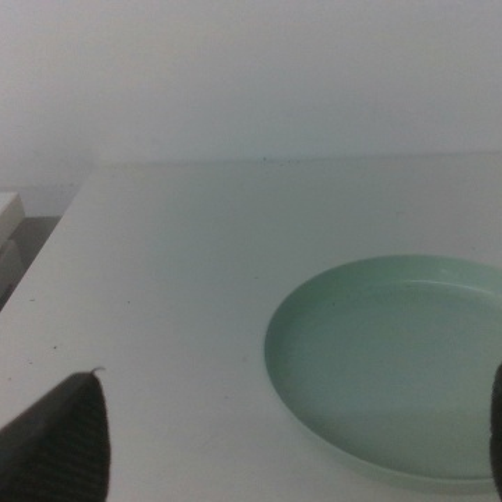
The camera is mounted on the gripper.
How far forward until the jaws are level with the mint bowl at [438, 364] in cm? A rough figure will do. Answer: 22cm.
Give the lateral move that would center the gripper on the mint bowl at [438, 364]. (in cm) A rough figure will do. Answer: Right by 9cm.
